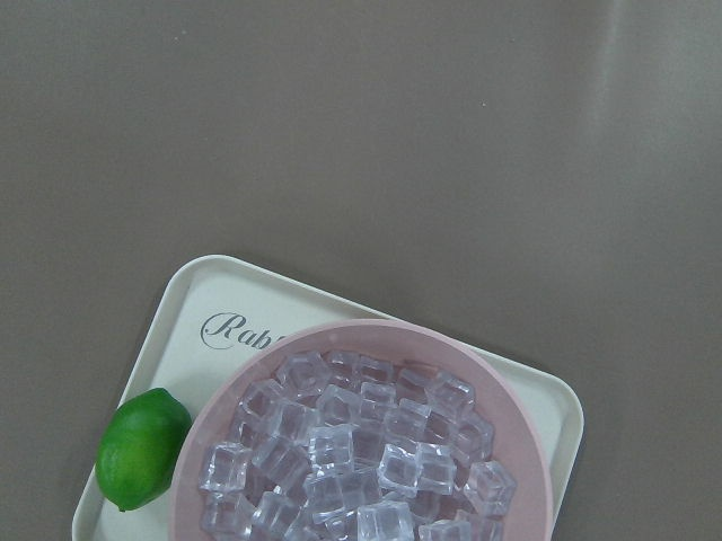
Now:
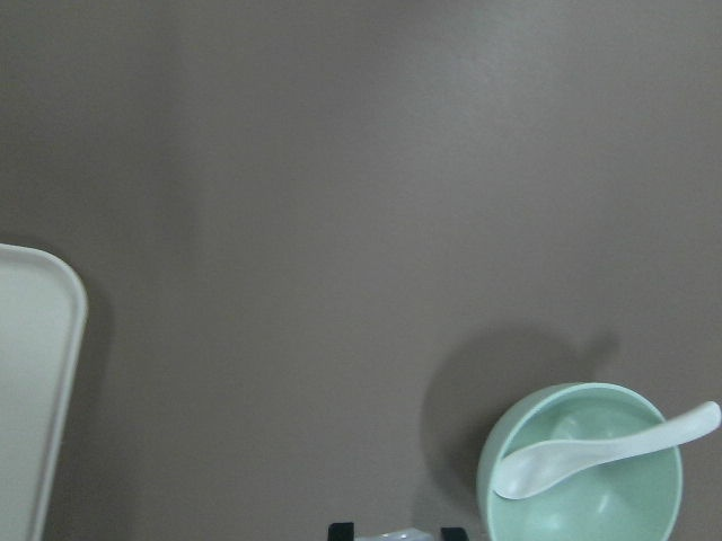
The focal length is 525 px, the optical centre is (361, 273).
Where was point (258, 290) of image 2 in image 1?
[692, 430]
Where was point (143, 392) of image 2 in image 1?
[597, 500]
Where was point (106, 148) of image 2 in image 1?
[598, 297]
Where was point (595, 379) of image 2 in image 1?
out of view
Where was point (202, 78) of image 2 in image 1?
[673, 252]
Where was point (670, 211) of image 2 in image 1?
out of view
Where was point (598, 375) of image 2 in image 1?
out of view
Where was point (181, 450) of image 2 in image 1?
out of view
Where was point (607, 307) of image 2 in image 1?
out of view
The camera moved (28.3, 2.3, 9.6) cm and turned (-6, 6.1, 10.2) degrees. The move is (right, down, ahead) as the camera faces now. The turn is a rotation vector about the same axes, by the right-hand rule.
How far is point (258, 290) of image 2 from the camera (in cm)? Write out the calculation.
Match in image 1: (692, 430)
Lens distortion: small
Without the rotation = (692, 430) rotated by (6, -6.1, -10.2) degrees = (629, 314)
Disparity in x = 629 − 258 = 371 px
Pixels from centre = 629 − 361 = 268 px
Depth = (focal length × move right − pixels from centre × move ahead) / disparity = (525 × 28.3 − 268 × 9.6) / 371 = (14857.5 − 2572.8) / 371 = 12284.7 / 371 = 33.1 cm
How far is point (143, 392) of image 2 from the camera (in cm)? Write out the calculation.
Match in image 1: (597, 500)
Lens distortion: small
Without the rotation = (597, 500) rotated by (6, -6.1, -10.2) degrees = (555, 393)
Disparity in x = 555 − 143 = 412 px
Pixels from centre = 555 − 361 = 194 px
Depth = (focal length × move right − pixels from centre × move ahead) / disparity = (525 × 28.3 − 194 × 9.6) / 412 = (14857.5 − 1862.4) / 412 = 12995.1 / 412 = 31.5 cm
